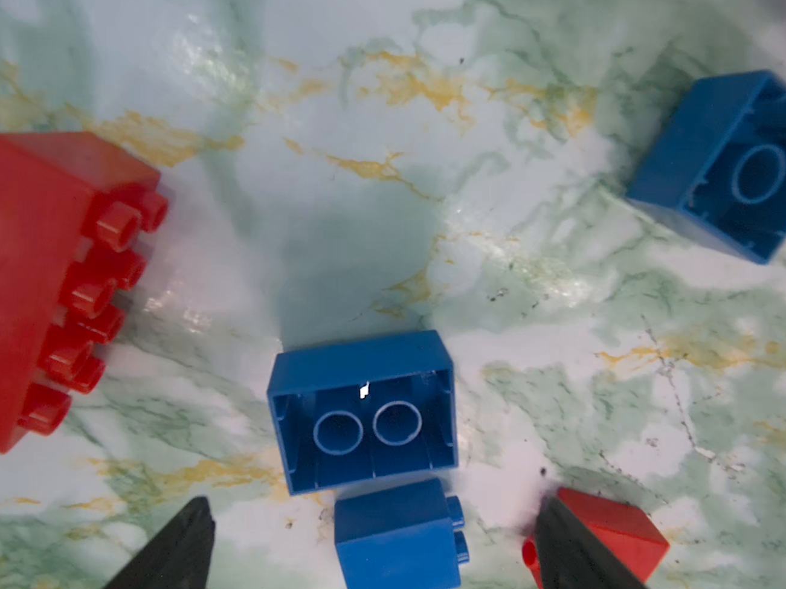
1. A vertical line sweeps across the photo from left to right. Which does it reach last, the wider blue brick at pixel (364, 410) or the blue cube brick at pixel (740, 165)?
The blue cube brick
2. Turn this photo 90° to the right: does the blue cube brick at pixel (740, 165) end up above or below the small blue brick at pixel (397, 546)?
Below
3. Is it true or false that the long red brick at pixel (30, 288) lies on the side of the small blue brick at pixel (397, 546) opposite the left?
False
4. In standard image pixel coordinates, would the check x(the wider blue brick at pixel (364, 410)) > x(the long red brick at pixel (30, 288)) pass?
Yes
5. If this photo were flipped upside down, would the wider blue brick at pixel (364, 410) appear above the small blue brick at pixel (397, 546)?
No
